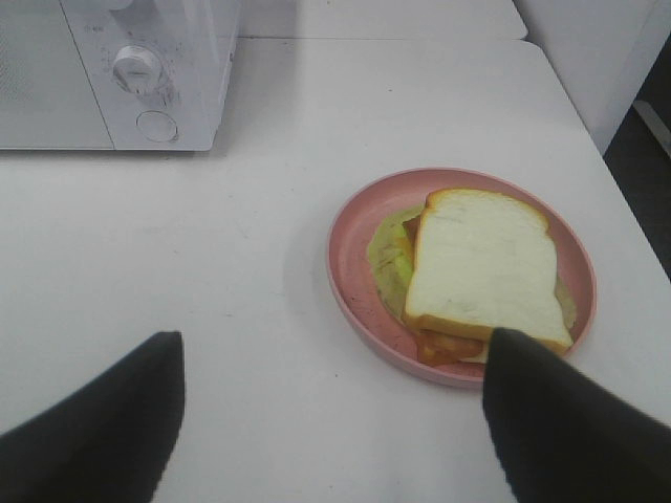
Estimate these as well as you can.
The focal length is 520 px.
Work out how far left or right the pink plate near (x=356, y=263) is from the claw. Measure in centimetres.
right by 2.4
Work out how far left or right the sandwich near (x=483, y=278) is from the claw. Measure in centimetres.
right by 11.0
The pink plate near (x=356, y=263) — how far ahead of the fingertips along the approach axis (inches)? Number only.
11.6
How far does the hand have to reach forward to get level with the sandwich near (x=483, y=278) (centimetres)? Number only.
23.3
